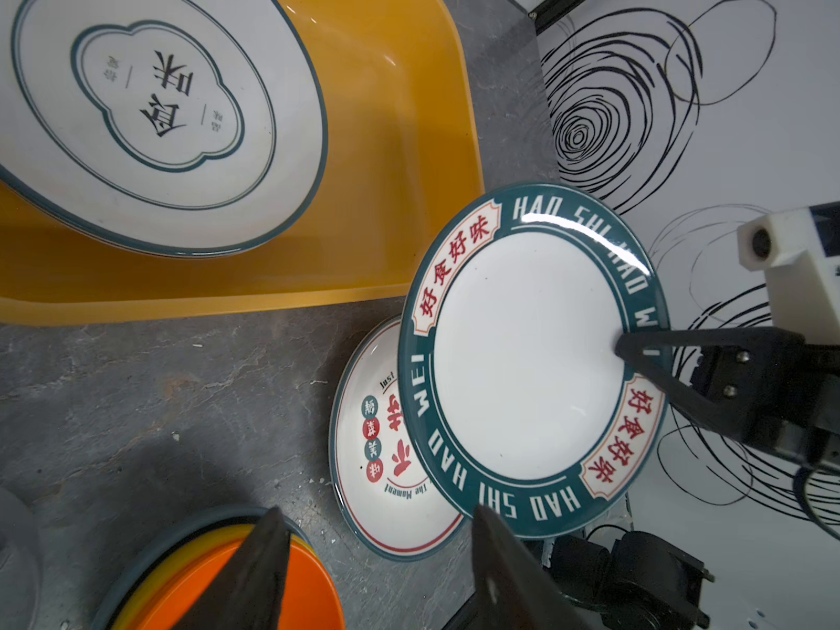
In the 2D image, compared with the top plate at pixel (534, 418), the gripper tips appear lower.
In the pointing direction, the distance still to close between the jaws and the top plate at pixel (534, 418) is 11.7 cm.
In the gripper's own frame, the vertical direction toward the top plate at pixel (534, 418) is down.
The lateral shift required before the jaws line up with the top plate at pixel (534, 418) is 10.3 cm right.
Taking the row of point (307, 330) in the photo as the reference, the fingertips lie below it.
